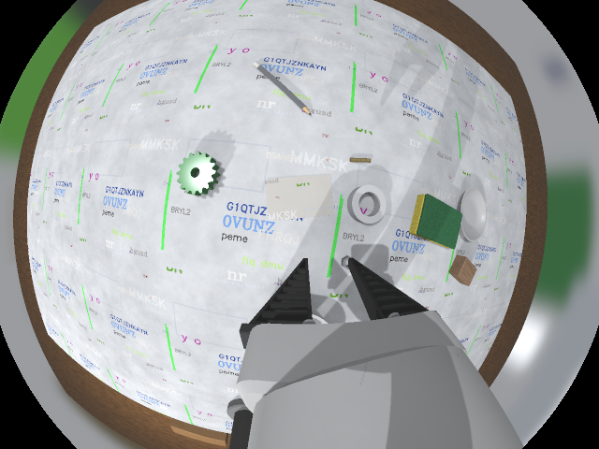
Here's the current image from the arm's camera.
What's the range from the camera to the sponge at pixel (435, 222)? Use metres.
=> Its depth is about 0.250 m.
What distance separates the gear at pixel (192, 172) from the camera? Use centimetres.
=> Roughly 22.0 cm from the viewpoint.
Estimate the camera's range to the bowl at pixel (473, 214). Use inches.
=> It's about 11.2 in away.
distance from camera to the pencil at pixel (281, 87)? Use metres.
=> The pencil at pixel (281, 87) sits about 0.232 m away.
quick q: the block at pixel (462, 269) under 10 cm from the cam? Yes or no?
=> no
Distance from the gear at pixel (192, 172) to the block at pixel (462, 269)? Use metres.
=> Estimated: 0.456 m.
